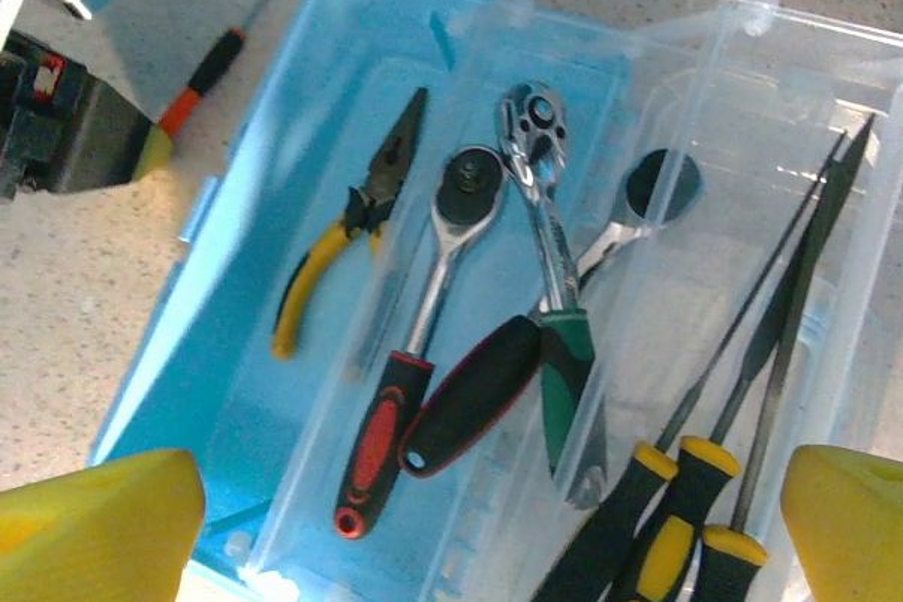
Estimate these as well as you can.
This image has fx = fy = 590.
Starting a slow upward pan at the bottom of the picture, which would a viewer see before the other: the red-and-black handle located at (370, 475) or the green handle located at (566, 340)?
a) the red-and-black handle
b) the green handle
a
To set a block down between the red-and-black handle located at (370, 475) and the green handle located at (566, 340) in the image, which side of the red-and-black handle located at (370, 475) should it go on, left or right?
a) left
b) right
b
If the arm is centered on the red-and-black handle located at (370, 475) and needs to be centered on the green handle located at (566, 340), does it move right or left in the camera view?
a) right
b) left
a
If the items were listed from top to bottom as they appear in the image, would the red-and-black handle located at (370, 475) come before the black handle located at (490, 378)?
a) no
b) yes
a
